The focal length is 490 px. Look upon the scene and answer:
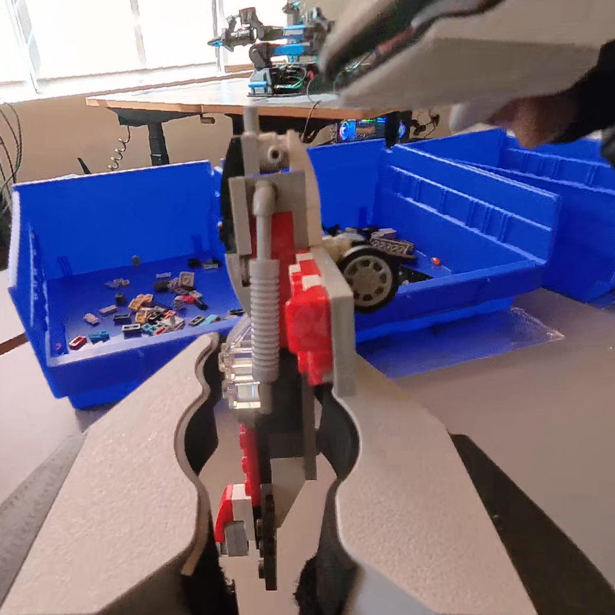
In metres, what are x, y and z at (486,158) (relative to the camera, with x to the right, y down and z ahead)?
(0.242, -0.194, 0.752)

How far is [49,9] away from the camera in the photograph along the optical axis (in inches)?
106.39

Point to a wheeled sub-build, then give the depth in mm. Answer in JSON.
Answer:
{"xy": [368, 272], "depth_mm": 117}

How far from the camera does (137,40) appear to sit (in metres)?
3.22

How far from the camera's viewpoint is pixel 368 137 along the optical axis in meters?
2.56

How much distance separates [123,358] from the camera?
0.32 meters

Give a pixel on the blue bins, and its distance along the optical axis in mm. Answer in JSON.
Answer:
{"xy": [124, 209], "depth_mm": 554}

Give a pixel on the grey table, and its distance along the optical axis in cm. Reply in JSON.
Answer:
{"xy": [594, 466], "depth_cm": 30.4}

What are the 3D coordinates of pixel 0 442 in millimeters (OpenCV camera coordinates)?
(-212, 94, 304)

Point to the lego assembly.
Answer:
(275, 309)

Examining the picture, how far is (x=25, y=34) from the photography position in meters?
2.62

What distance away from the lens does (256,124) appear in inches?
4.61

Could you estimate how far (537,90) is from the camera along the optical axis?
15.0 cm

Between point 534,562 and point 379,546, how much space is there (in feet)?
0.07

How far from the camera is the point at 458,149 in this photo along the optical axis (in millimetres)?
712
